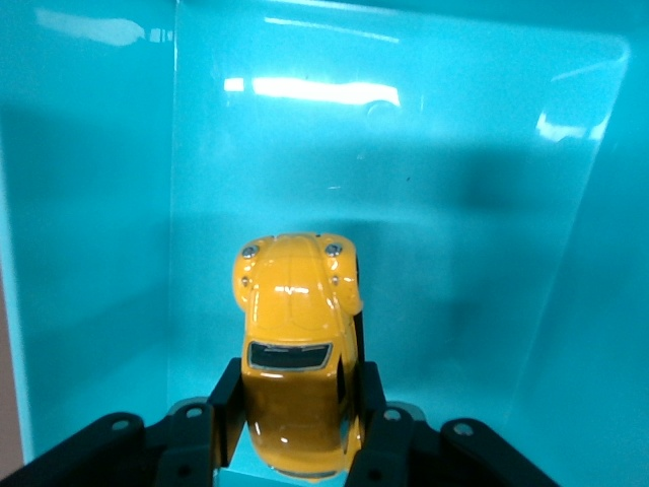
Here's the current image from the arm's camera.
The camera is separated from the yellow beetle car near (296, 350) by 13 cm.
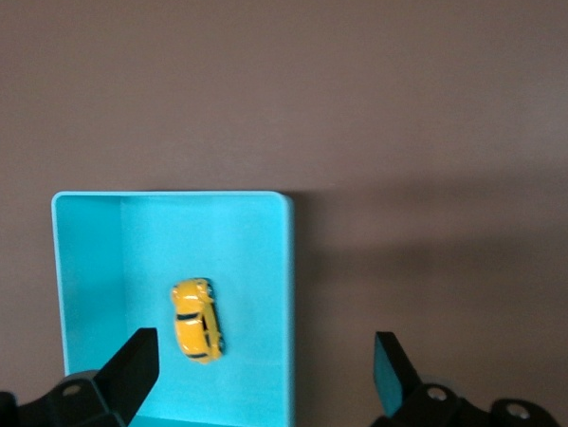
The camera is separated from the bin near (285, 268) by 34 cm.
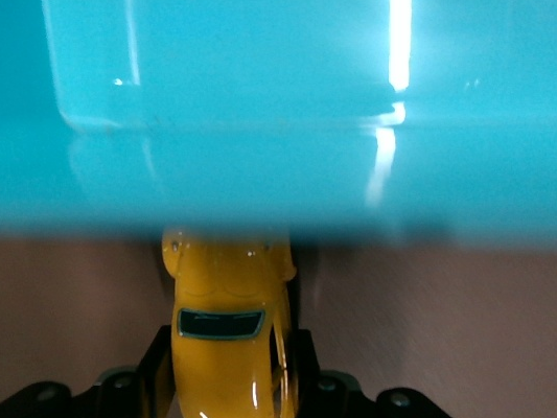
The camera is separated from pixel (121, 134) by 15 cm.
